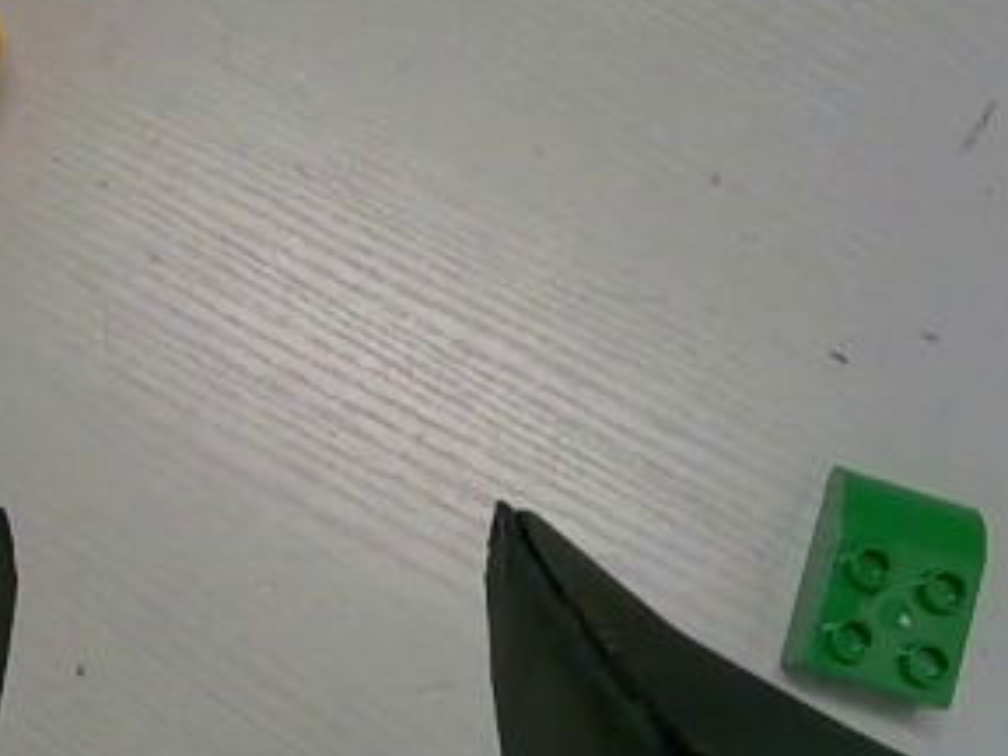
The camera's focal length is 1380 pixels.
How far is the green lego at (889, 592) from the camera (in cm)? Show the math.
Actual size ~ 4.3 cm
Edges: (865, 682), (917, 493)
Size in pixels = sqrt((917 - 865)**2 + (682 - 493)**2) = 196 px
Distance from the camera = focal length * actual size / size in pixels = 1380 * 4.3 / 196 = 30.3 cm
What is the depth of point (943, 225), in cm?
32.8
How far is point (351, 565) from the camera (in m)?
0.321
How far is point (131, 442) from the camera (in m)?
0.330
